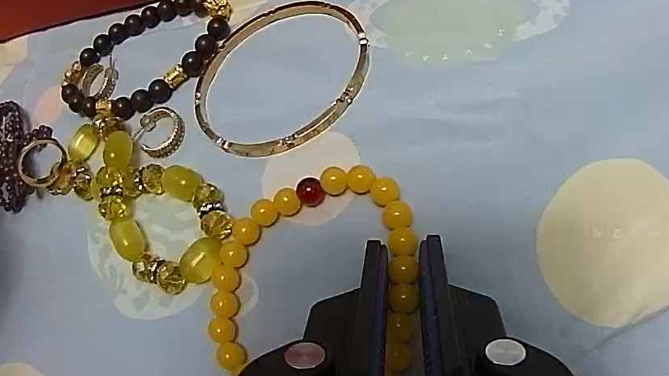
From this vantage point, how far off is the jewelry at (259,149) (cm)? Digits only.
14.9
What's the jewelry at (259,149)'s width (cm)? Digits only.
6.2
